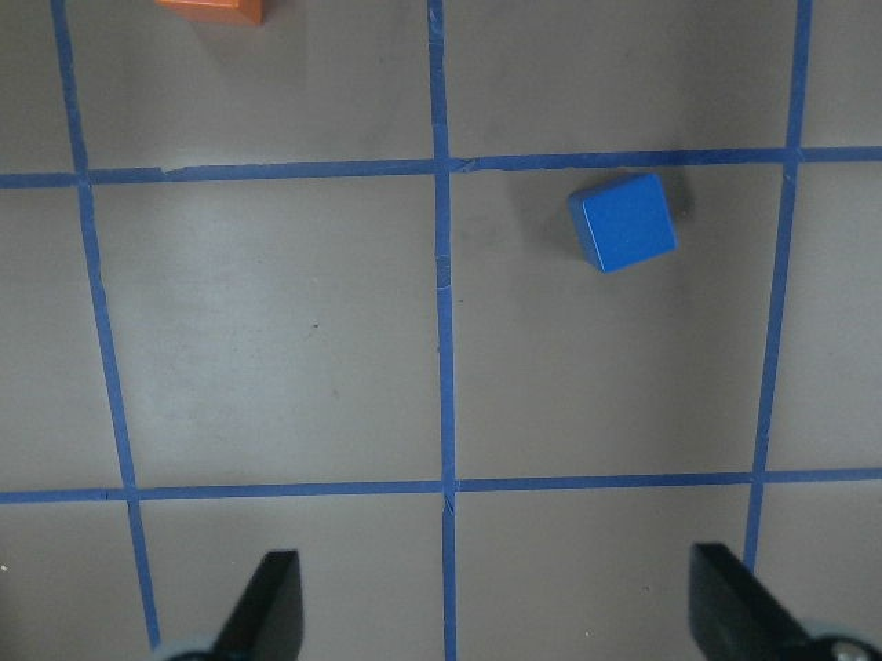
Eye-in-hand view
Aligning the claw with the blue block at <620, 216> in the gripper's frame takes 9.6cm to the right and 10.1cm up.
The camera is separated from the blue block at <620, 216> by 39.3cm.
